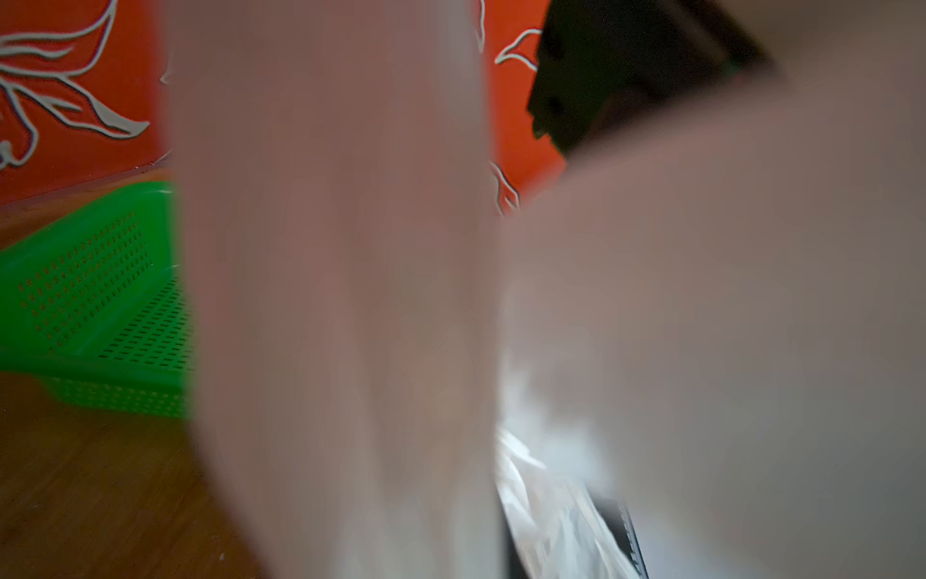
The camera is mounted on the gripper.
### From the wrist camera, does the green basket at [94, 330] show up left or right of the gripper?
The answer is left.

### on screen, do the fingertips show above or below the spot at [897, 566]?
The fingertips appear above the spot at [897, 566] in the frame.

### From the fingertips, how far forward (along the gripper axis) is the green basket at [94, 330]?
Looks like 19.3 cm.

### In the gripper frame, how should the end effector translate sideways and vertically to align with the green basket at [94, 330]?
You'd move 35.7 cm to the left and 9.2 cm down.

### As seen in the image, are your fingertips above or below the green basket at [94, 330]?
The fingertips appear below the green basket at [94, 330] in the image.

